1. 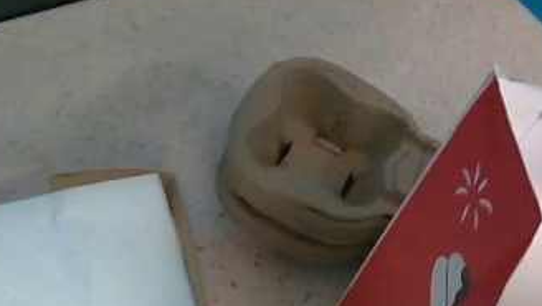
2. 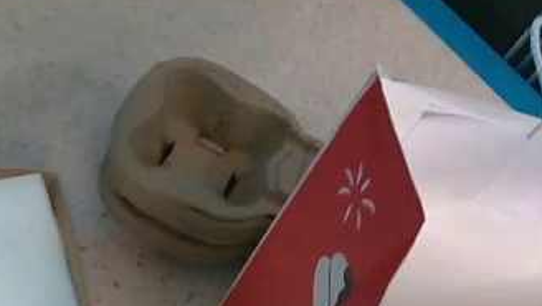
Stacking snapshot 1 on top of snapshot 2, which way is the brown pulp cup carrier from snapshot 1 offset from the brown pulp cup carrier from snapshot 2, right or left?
Right

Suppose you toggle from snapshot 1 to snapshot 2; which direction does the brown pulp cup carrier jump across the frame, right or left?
Left

